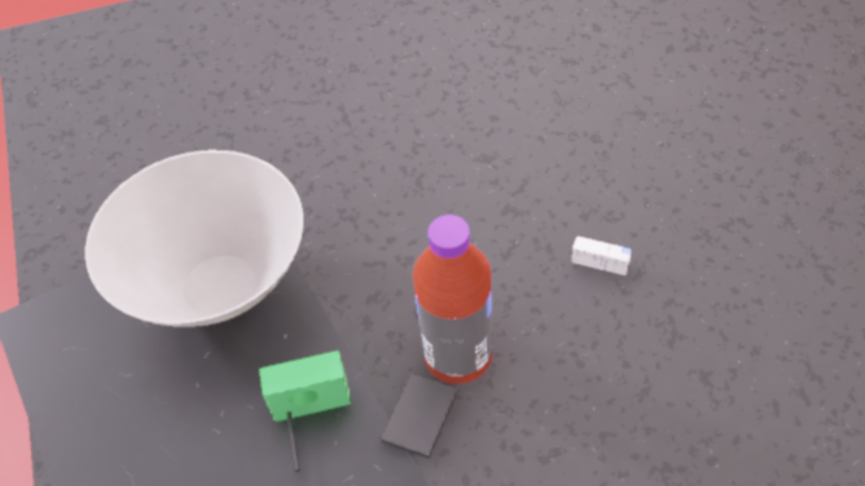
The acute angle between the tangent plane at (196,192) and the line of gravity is 33 deg.
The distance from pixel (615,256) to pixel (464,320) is 19.8cm.
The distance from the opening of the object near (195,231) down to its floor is 8.5cm.
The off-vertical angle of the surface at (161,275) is 39 deg.
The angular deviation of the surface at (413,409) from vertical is 90 deg.
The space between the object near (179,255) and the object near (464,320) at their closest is 11.5cm.
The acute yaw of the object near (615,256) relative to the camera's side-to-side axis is 19 deg.
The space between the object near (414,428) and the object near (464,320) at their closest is 0.6cm.
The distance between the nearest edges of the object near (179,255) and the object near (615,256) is 25.0cm.
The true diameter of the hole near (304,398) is 2.5cm.
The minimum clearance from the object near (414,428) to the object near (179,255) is 13.9cm.
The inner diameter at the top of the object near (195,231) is 18.2cm.
